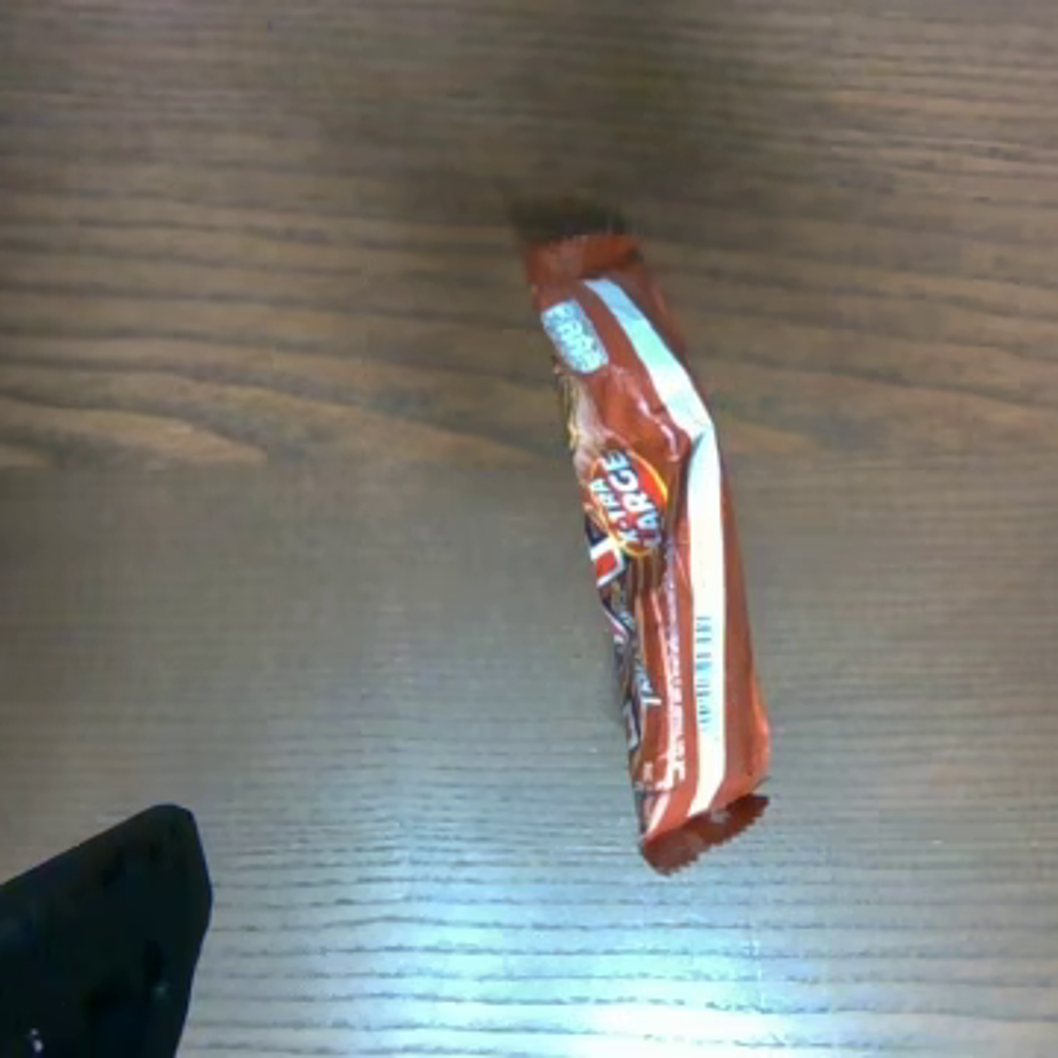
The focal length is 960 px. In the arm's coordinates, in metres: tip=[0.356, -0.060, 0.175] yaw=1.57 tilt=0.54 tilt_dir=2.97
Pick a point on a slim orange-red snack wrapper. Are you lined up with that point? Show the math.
Slim orange-red snack wrapper: at (648, 456)
Going straight down, the gripper lands at: (583, 691)
Offset right in the image ≈ 0.015 m
Offset up in the image ≈ 0.065 m
Image right, in the arm's axes = (cos(yaw), sin(yaw)) = (cos(1.57), sin(1.57)) = (0.001, 1.000)
Image up, in the arm's axes = (-sin(yaw), cos(yaw)) = (-1.000, 0.001)
Move = offset right · image right + offset up · image up = 0.015 · (0.001, 1.000) + 0.065 · (-1.000, 0.001) = (-0.065, 0.015) m
Goal = tip + move = (0.356, -0.060) + (-0.065, 0.015) = (0.291, -0.045) m
Length of the move = √((-0.065)² + 0.015²) = 0.067 m
Lined up (within 0.02 m)? 0.067 ≥ 0.02, so no
